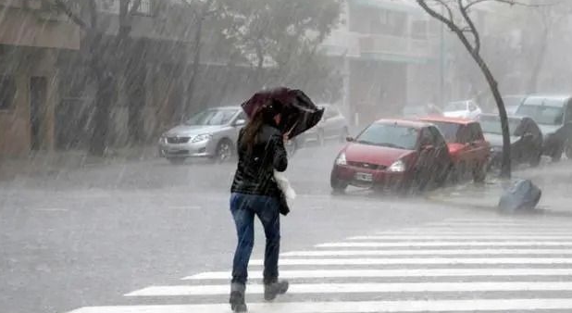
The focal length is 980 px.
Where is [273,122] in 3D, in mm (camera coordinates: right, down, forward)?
(-97, -263, 7617)

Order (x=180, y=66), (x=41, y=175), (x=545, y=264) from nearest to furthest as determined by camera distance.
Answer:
(x=545, y=264) → (x=41, y=175) → (x=180, y=66)

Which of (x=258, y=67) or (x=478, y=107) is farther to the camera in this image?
(x=478, y=107)

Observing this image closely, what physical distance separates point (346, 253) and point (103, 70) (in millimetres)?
19019

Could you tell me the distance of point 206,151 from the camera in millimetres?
27002

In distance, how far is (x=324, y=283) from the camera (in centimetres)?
894

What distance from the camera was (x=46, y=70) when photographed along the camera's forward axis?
98.7ft

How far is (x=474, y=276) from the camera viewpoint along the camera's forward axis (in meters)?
9.46

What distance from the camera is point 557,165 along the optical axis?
29.5 m

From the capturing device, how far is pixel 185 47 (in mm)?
36660

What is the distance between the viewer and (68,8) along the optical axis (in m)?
26.9

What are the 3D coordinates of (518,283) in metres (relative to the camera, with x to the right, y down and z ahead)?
(2.15, 1.18, 9.05)

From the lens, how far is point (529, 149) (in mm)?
27244

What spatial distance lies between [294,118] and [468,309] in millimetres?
2068

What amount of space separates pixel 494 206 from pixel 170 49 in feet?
67.1

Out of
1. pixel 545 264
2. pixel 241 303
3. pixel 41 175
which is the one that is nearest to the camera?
pixel 241 303

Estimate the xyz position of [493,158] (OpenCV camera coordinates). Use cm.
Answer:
(540, 6, 2543)

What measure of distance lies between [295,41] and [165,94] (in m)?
5.52

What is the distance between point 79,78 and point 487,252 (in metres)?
23.5

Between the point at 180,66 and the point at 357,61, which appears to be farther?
the point at 357,61

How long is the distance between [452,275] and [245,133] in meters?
3.06

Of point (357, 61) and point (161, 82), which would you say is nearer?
point (161, 82)

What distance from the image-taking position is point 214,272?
9.63 m
